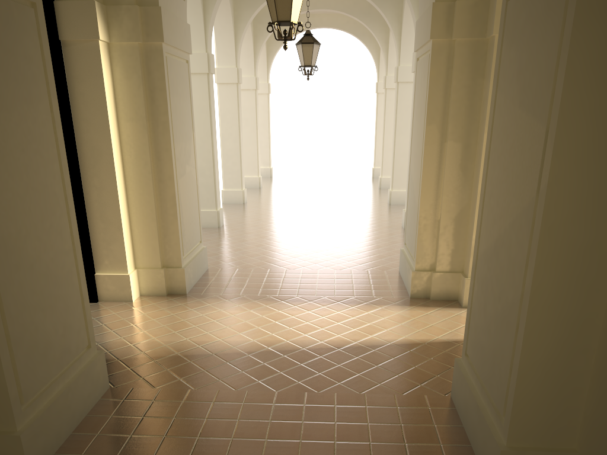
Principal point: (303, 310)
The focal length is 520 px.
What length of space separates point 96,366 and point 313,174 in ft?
69.9

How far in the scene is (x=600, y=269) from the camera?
3.22m

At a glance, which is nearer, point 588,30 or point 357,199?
point 588,30

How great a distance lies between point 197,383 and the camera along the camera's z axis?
547 cm

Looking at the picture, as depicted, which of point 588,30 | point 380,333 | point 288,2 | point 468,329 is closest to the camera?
point 588,30

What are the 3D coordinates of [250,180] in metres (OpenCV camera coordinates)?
(-2.06, -5.03, 20.20)

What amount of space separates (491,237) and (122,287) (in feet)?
18.3

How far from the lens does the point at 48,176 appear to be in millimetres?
4263

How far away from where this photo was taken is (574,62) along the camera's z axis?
2835 mm

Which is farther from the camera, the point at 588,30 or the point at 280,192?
the point at 280,192

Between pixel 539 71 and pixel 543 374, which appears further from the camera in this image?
pixel 543 374

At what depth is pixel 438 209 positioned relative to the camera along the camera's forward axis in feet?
24.8

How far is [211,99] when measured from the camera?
12203 millimetres

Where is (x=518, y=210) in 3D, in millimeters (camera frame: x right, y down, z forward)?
(1463, -677, 3526)

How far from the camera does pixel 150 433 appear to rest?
15.1 ft

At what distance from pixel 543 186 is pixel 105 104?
5.95 meters

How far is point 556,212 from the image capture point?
10.2 ft

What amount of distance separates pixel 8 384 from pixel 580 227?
13.2ft

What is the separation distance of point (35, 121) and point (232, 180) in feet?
41.7

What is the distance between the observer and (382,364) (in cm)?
588

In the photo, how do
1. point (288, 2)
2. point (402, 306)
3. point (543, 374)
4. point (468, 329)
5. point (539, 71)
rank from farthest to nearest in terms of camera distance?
1. point (402, 306)
2. point (288, 2)
3. point (468, 329)
4. point (543, 374)
5. point (539, 71)

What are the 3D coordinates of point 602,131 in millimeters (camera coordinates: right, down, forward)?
(1699, -1014, 2949)

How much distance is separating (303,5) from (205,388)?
1711 cm
